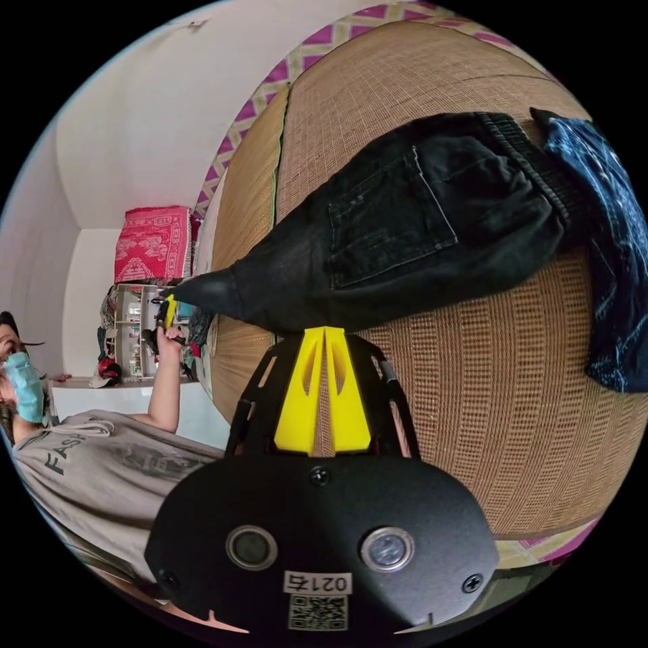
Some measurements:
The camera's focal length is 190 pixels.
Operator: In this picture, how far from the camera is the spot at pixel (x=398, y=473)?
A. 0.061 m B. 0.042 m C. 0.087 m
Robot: B. 0.042 m
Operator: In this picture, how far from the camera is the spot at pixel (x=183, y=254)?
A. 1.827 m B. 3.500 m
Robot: A. 1.827 m
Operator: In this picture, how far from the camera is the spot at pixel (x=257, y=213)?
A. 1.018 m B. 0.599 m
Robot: B. 0.599 m
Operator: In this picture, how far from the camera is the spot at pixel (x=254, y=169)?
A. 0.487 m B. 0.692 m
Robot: B. 0.692 m
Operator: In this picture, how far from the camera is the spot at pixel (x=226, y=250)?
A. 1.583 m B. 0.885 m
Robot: B. 0.885 m
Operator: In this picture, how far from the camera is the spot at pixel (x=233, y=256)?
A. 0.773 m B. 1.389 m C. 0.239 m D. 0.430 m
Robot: A. 0.773 m
